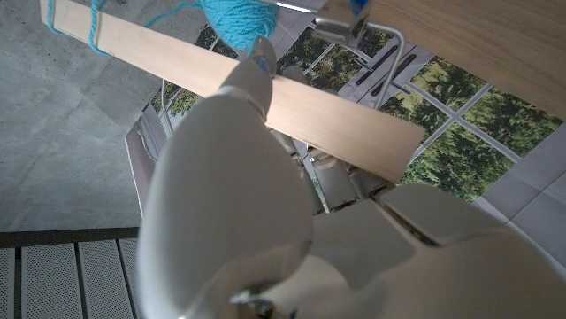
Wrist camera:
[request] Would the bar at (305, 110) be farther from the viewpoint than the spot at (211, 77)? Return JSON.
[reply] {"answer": false}
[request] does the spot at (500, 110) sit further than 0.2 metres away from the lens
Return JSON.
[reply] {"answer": true}
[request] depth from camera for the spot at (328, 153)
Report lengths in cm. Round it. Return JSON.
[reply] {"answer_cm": 13}
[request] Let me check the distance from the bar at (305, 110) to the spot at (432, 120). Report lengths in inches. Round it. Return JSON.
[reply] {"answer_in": 16}
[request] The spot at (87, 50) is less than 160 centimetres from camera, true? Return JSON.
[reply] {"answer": true}
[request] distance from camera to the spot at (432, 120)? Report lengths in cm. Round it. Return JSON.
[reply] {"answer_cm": 40}
